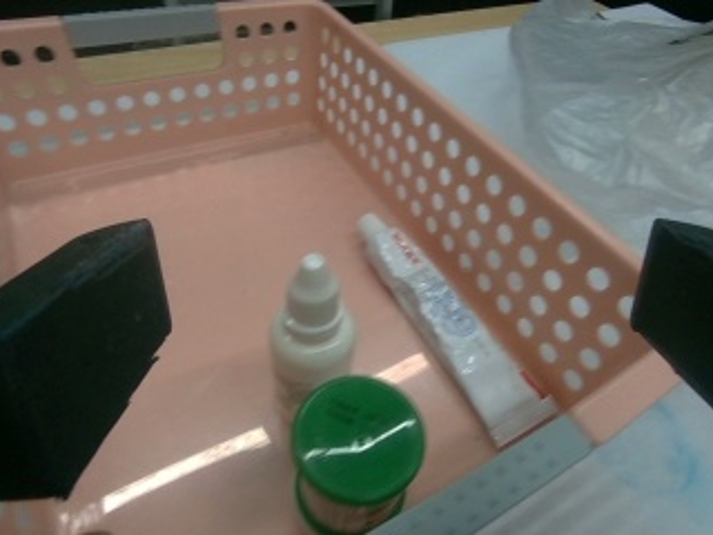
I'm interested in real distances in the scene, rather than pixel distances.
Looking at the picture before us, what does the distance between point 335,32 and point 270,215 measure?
0.116 m

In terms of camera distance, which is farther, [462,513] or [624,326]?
[624,326]

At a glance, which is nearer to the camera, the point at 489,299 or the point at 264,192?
the point at 489,299

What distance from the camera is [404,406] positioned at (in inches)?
5.81

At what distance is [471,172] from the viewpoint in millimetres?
217

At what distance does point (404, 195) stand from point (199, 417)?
155mm

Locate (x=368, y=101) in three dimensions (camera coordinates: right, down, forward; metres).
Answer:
(0.007, -0.095, 0.278)

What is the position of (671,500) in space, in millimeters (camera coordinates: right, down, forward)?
(126, 93, 187)

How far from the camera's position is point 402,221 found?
281mm

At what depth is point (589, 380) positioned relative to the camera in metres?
0.188

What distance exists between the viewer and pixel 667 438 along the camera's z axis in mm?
205

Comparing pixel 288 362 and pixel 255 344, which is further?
pixel 255 344

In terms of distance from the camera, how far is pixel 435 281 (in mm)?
234

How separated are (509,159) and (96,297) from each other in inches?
6.66

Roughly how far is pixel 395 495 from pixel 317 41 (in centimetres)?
27.3

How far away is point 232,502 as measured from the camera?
0.178 m

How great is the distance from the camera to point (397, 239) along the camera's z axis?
0.819ft
